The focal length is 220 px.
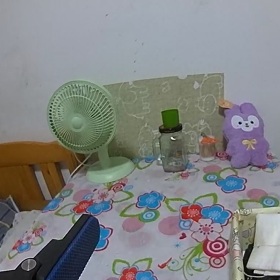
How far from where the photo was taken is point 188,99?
754mm

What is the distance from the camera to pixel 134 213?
20.36 inches

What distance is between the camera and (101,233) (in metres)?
0.467

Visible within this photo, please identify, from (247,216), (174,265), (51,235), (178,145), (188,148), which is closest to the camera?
(247,216)

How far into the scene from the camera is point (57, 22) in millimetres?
761

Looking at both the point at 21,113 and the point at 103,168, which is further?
the point at 21,113

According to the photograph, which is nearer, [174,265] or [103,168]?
[174,265]

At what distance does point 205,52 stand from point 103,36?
364 mm

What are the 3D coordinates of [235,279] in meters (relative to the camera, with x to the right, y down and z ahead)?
(0.098, 0.155, 0.197)

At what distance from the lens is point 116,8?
2.308 ft

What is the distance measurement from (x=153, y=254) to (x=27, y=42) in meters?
0.917

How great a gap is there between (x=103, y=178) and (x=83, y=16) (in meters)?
0.587

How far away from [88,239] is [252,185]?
1.741 feet

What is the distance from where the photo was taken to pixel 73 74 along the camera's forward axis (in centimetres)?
81.3

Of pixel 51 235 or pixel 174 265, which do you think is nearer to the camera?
pixel 174 265

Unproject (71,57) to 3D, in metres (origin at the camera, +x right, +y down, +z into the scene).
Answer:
(-0.276, -0.310, 0.795)

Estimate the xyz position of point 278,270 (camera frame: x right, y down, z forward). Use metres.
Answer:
(0.160, 0.159, 0.199)

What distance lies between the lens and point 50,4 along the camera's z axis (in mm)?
743

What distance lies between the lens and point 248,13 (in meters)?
0.610

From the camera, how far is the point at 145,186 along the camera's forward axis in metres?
0.637

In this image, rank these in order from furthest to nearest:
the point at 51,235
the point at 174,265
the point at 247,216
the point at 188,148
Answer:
the point at 188,148, the point at 51,235, the point at 174,265, the point at 247,216

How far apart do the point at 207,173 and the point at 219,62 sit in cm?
37.1
